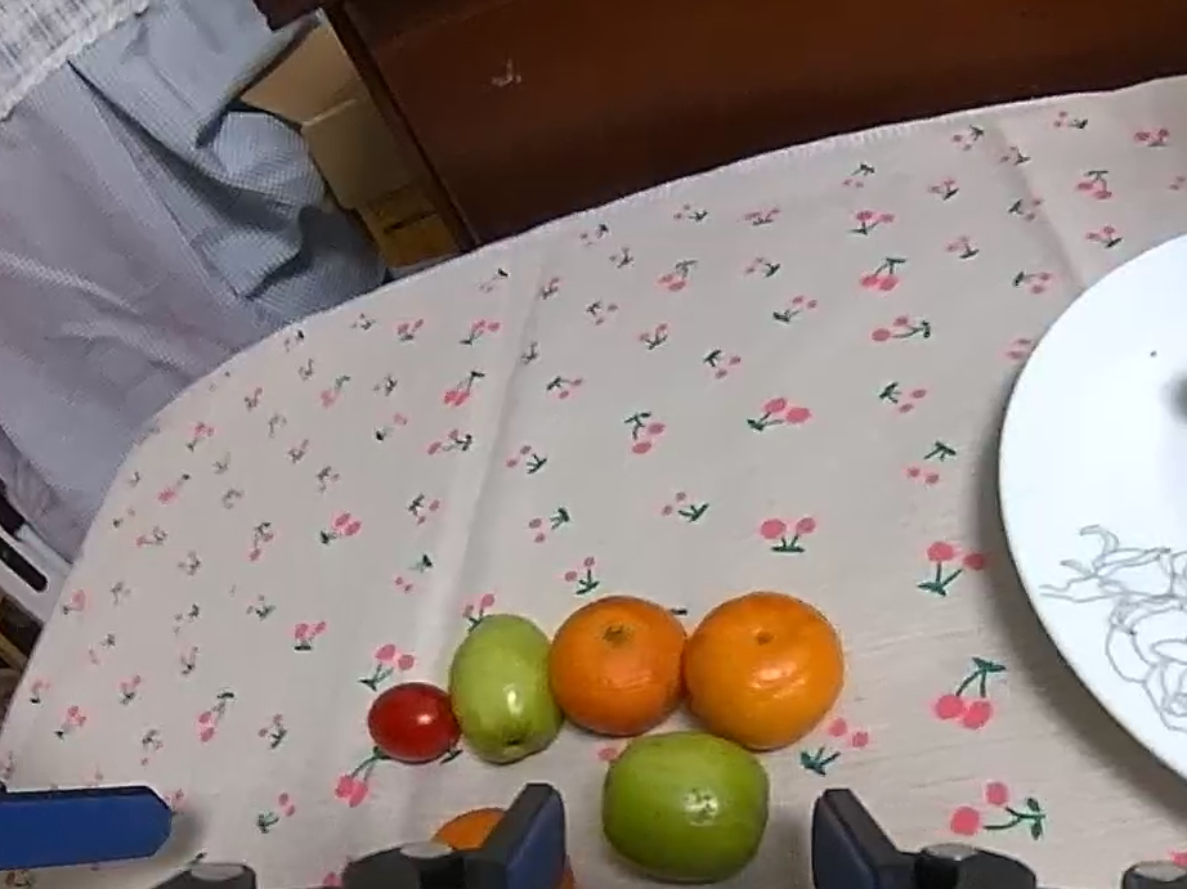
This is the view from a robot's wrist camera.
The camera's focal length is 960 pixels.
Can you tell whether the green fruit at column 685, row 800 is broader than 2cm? yep
